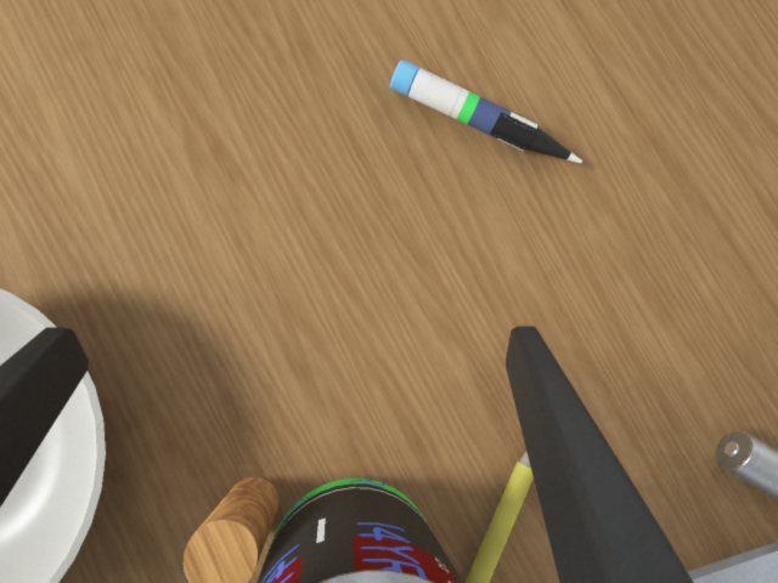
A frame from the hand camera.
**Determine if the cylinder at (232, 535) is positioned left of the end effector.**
yep

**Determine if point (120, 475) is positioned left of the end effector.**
yep

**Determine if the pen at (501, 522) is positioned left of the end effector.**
nope

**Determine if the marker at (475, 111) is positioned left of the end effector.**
nope

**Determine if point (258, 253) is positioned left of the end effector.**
yep

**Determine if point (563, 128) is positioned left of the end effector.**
nope

